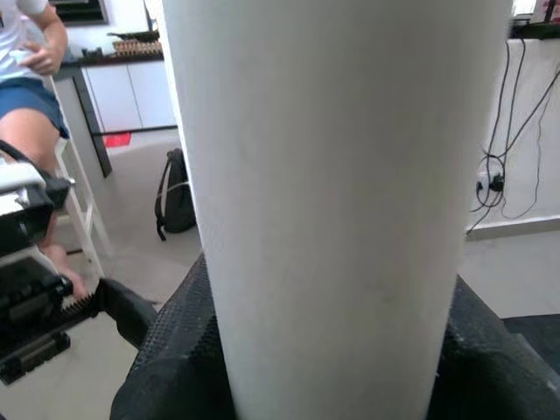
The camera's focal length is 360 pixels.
camera range to the surface at (45, 269) - 200 mm
the round white plastic table leg at (337, 200) distance to camera - 51 mm
the surface at (234, 116) distance from lens - 50 mm
